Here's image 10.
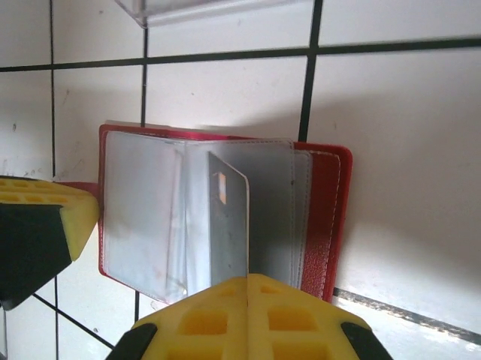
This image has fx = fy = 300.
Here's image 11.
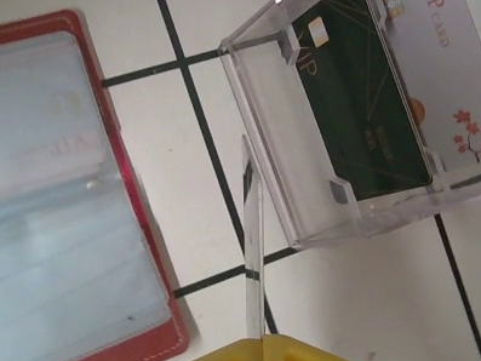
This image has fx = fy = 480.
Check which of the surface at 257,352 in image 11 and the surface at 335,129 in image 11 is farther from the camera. surface at 335,129 in image 11
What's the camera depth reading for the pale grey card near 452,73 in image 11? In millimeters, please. 189
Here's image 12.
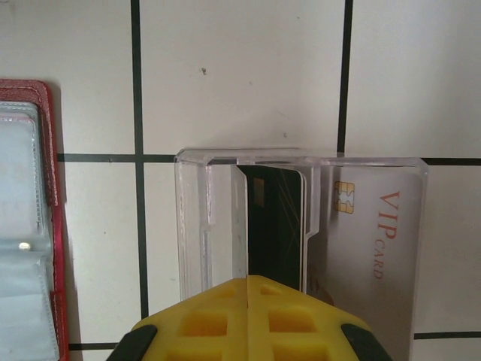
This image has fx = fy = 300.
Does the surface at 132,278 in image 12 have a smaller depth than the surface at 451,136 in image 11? yes
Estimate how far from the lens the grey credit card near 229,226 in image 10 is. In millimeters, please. 127
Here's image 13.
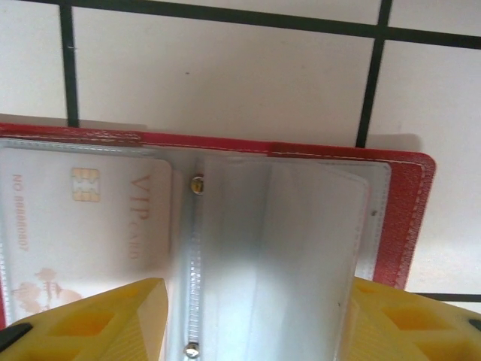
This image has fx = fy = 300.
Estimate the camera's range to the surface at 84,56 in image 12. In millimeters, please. 136
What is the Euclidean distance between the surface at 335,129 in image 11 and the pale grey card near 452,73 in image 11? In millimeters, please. 53
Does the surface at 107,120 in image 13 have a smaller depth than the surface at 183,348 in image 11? yes
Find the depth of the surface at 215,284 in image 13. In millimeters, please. 109
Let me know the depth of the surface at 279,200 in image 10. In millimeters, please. 125
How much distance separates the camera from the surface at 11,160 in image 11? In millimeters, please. 199
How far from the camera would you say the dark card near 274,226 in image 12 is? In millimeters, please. 107
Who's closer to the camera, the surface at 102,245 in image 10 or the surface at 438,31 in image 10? surface at 438,31 in image 10
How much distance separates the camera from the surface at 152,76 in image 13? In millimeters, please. 96
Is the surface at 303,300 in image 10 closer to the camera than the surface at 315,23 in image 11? yes
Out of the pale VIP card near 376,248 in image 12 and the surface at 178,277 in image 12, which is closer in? pale VIP card near 376,248 in image 12
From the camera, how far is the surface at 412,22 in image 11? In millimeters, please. 195
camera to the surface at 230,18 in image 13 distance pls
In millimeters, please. 93
